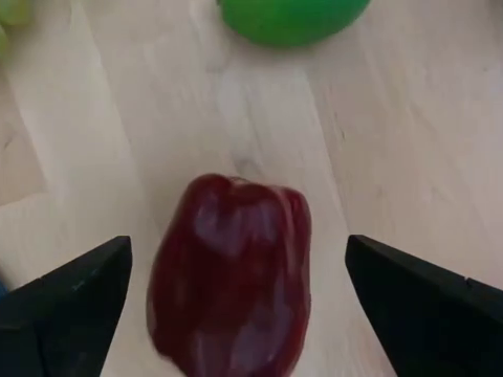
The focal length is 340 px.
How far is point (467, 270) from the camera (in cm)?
18.8
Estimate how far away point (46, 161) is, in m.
0.174
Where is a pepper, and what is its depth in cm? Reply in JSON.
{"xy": [228, 297], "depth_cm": 12.5}
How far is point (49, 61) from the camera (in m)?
0.168
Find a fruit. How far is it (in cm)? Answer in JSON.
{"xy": [278, 22], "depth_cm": 13.4}
